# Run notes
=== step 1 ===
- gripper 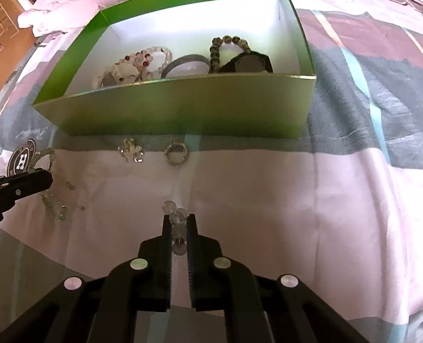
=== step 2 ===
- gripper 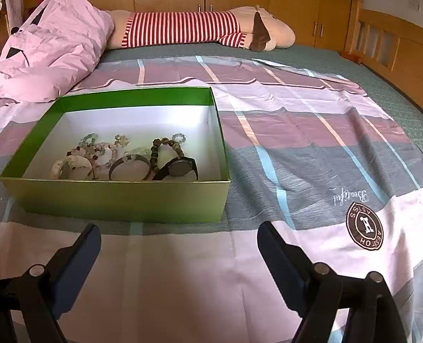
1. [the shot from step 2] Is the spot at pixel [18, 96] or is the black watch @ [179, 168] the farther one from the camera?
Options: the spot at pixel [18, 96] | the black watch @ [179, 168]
the spot at pixel [18, 96]
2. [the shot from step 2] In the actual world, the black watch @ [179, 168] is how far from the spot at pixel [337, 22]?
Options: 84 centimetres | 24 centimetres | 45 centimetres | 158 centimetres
158 centimetres
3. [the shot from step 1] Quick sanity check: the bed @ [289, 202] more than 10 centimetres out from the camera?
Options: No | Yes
Yes
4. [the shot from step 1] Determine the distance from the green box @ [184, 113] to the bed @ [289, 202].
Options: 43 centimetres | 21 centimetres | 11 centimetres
11 centimetres
